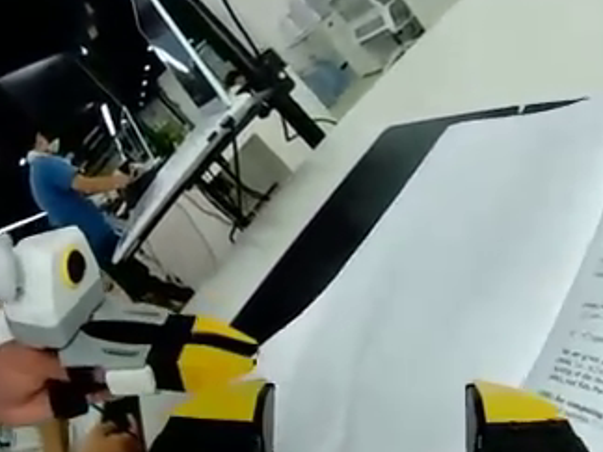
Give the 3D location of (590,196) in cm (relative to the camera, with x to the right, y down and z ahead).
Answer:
(14.5, -1.5, 15.9)

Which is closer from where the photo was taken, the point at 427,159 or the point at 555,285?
the point at 555,285

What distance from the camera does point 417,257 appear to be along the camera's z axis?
240 millimetres

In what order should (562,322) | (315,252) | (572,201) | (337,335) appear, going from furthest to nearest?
(315,252), (337,335), (572,201), (562,322)

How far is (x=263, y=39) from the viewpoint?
389.6 centimetres

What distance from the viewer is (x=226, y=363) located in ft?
0.771

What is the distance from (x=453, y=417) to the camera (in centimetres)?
14.3

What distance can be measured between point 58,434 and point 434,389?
0.873 metres

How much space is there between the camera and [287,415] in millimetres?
222

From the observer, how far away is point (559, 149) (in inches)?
7.88

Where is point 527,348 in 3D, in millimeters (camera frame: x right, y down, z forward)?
(92, 52, 138)

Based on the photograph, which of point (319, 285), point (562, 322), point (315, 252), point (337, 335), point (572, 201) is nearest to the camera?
point (562, 322)

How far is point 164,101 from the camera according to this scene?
5.187 m

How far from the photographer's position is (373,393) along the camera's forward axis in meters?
0.187

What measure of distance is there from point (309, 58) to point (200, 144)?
386.7 centimetres

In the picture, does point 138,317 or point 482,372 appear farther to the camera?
point 138,317

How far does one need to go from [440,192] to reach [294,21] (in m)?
3.958

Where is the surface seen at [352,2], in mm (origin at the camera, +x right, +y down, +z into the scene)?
(364, -1830, 2840)

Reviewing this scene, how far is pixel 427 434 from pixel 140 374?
16.5 centimetres

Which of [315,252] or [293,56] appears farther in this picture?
[293,56]

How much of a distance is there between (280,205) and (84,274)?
0.996 ft

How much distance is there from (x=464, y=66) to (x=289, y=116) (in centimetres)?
30.3

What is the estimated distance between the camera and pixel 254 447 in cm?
7.4
